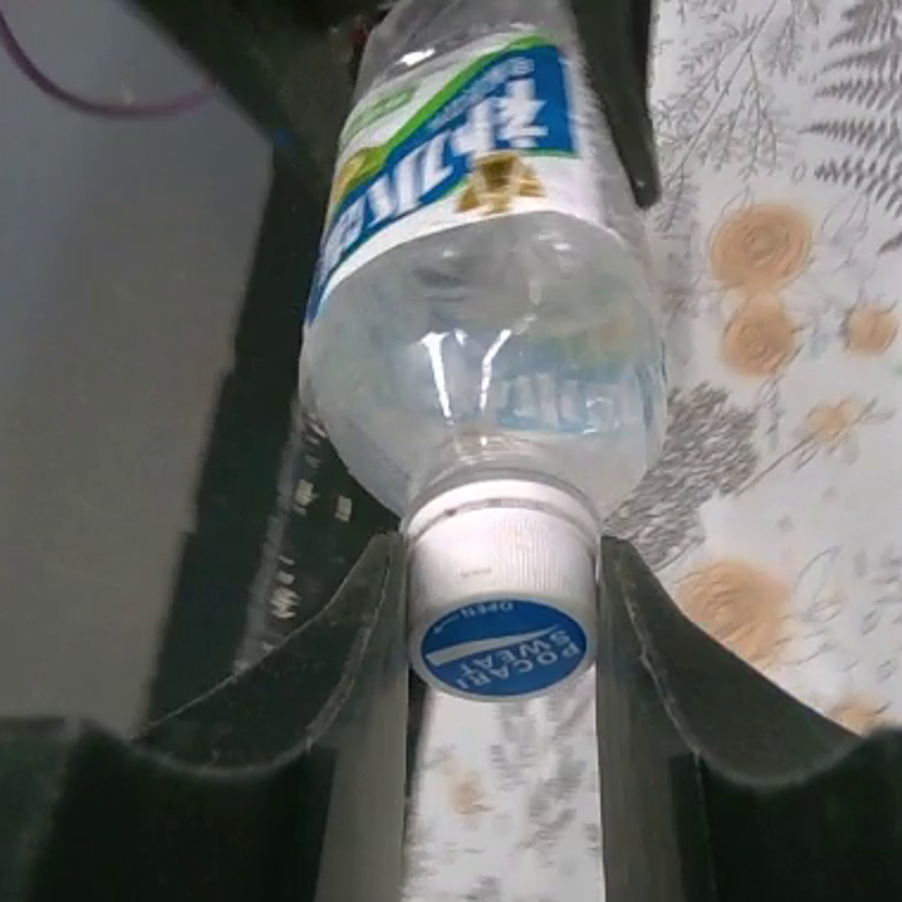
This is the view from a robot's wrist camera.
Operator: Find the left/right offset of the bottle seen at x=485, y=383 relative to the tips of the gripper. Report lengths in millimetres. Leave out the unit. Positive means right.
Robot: -4
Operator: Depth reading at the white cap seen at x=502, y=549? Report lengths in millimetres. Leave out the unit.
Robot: 130
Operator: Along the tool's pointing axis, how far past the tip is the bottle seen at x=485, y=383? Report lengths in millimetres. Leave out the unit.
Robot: 23
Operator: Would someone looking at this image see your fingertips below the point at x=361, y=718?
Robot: no
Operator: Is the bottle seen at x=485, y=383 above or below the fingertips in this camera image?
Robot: above
